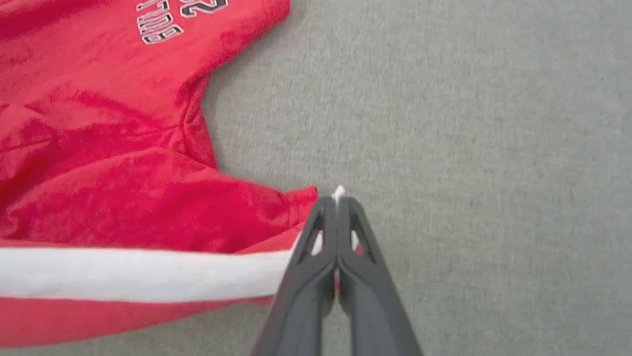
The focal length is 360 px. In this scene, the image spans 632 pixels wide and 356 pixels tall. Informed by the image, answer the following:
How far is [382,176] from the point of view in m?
0.208

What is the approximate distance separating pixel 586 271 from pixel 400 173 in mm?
112

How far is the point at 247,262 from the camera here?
0.472 ft

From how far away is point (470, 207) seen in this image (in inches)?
7.89

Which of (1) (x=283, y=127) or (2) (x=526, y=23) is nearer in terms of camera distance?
(1) (x=283, y=127)

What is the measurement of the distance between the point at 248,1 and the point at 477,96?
0.541 ft

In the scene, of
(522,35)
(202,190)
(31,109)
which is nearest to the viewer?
(202,190)

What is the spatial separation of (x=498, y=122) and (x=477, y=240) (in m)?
0.076

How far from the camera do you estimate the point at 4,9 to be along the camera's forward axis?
9.47 inches

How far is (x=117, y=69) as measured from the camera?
230 mm

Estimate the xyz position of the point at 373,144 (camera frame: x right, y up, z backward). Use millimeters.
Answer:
(35, 20, -215)

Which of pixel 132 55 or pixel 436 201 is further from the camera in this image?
pixel 132 55

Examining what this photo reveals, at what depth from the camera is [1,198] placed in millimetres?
203

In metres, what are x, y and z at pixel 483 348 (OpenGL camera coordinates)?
(0.086, -0.087, -0.184)

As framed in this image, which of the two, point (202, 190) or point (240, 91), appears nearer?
point (202, 190)

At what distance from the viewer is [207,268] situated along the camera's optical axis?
0.474 feet

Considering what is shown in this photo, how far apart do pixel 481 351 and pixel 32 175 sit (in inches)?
10.26

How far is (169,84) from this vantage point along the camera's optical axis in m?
0.221

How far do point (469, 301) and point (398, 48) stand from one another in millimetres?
163

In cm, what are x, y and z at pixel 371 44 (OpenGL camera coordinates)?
(3.7, 9.1, -24.1)

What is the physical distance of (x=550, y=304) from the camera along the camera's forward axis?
7.27 inches

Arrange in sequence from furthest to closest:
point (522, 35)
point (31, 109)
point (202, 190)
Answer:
point (522, 35) > point (31, 109) > point (202, 190)

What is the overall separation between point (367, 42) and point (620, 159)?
6.88 inches
